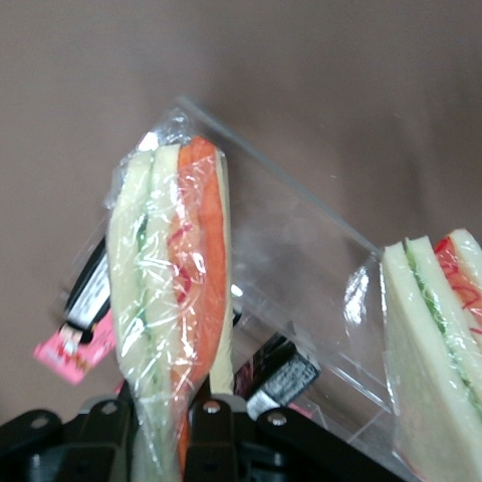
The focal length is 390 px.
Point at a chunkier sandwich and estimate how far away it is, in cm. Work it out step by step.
Position in the image: (169, 243)
Edge pixels: (112, 311), (230, 306)
Apparent size = √((230 − 112)² + (311 − 306)²) = 118 px
Actual size ≈ 4.2 cm
Distance = focal length × actual size ÷ apparent size = 390 × 4.2 ÷ 118 = 13.9 cm
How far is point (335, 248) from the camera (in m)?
0.384
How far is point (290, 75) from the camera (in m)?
0.342
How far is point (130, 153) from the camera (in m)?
0.371
